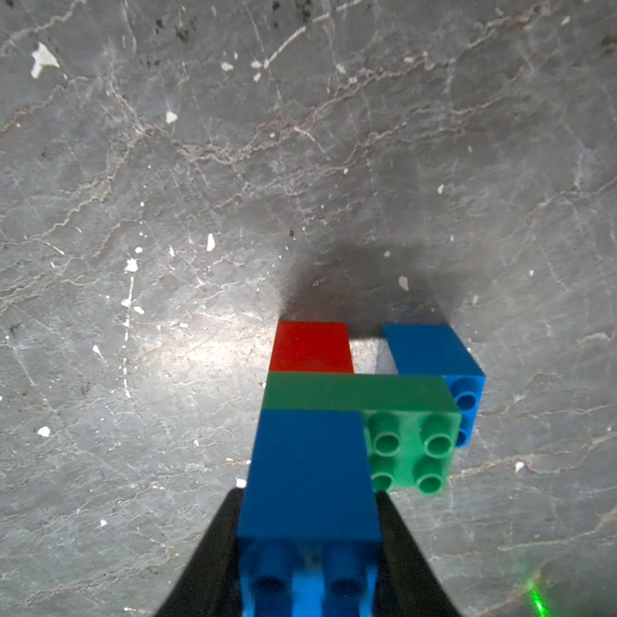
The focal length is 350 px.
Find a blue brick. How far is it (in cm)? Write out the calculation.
Location: (310, 525)
Endpoints: (240, 513), (376, 513)
Size in pixels = 376 − 240 = 136 px
Actual size ≈ 3.0 cm
Distance from the camera = focal length × actual size / size in pixels = 350 × 3.0 / 136 = 7.7 cm
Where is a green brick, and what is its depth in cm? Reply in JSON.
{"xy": [413, 416], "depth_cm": 10.8}
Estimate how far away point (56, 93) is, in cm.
12.7
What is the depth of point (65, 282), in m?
0.16
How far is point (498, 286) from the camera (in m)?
0.15
